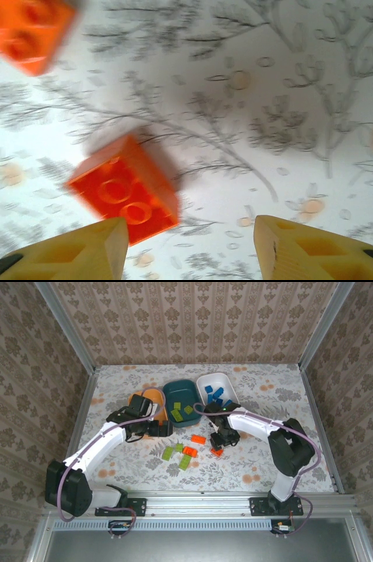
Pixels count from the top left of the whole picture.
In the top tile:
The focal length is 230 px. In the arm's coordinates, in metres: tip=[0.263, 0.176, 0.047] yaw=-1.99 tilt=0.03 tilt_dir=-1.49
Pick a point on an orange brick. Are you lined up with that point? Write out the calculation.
Orange brick: at (125, 189)
Where the gripper would land: (188, 176)
Gap right in the picture: about -0.030 m
Gap up in the picture: about 0.008 m (as if seen from straight overhead; perspective puts the point's pixel below the landing spot)
Picture right, in the arm's axes = (cos(yaw), sin(yaw)) = (cos(-1.99), sin(-1.99)) = (-0.407, -0.913)
Picture up, in the arm's axes = (-sin(yaw), cos(yaw)) = (0.913, -0.407)
Move = gap right * picture right + gap up * picture up = -0.030 * (-0.407, -0.913) + 0.008 * (0.913, -0.407) = (0.020, 0.024) m
Target = tip + move = (0.263, 0.176) + (0.020, 0.024) = (0.283, 0.200) m
Distance to move = sqrt(0.020^2 + 0.024^2) = 0.031 m
Lined up (within 0.02 m)? 0.031 >= 0.02, so no
